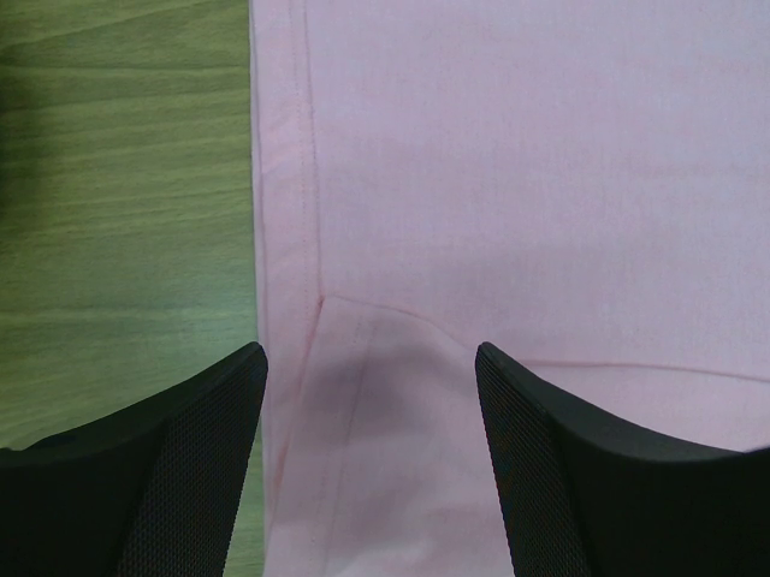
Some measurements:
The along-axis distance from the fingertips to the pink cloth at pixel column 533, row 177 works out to 0.09 m.
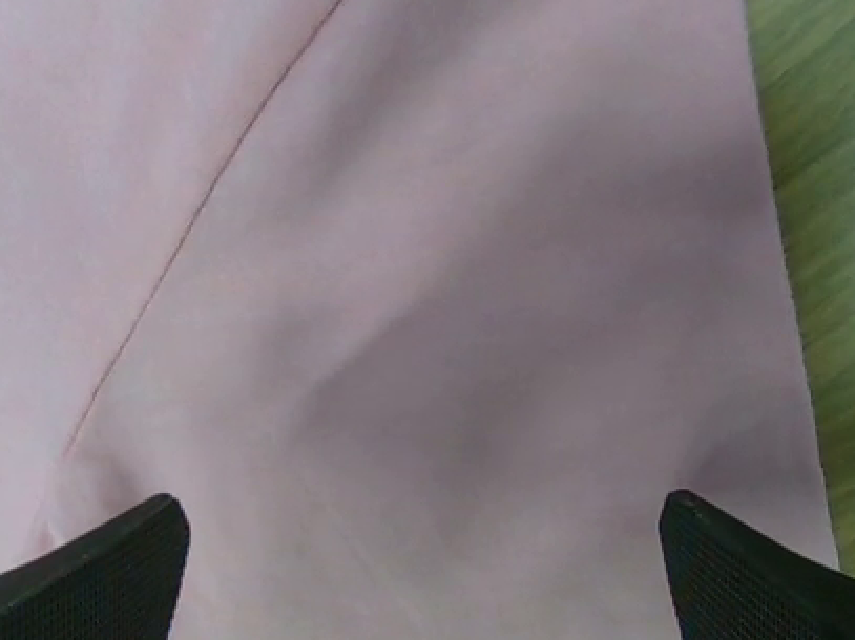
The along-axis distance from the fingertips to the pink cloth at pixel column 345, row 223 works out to 0.04 m.
